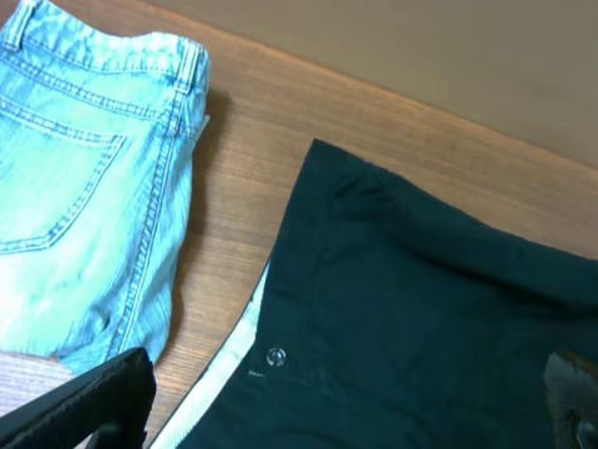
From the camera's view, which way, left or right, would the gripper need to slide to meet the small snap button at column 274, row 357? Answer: Left.
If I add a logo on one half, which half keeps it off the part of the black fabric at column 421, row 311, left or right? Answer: Left.
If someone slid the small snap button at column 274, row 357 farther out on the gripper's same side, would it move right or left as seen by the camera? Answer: Left.
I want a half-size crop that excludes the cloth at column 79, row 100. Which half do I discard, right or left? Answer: Left.
